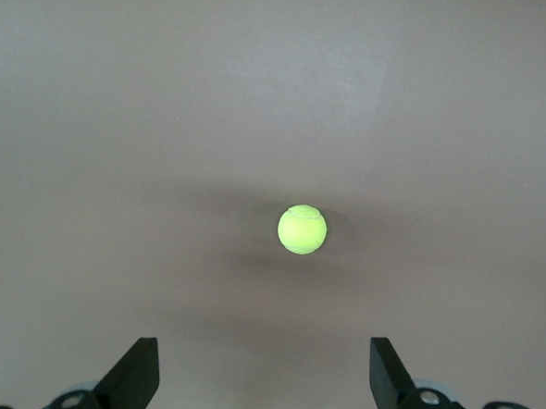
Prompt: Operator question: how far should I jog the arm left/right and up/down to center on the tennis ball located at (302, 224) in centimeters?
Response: Right by 2.8 cm, up by 1.4 cm.

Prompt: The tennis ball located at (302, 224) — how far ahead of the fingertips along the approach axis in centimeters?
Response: Roughly 30.3 cm.

